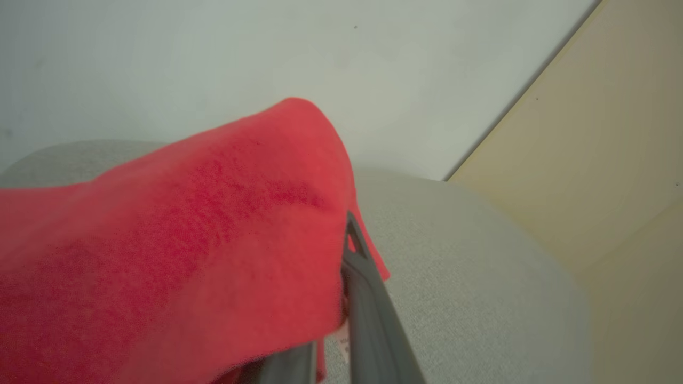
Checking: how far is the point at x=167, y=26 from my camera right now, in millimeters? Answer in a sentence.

The range from the camera to the point at x=167, y=26 is 303 millimeters.

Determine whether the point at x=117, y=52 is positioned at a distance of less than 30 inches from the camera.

Yes.

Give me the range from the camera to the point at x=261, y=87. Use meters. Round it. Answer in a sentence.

The point at x=261, y=87 lies at roughly 0.41 meters from the camera.

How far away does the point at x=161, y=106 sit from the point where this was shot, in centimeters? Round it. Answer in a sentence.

The point at x=161, y=106 is at a depth of 37 centimeters.

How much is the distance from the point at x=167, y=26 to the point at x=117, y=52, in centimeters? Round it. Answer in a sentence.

The 3D distance between the point at x=167, y=26 and the point at x=117, y=52 comes to 7 centimeters.

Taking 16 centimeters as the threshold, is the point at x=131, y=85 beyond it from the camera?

Yes.

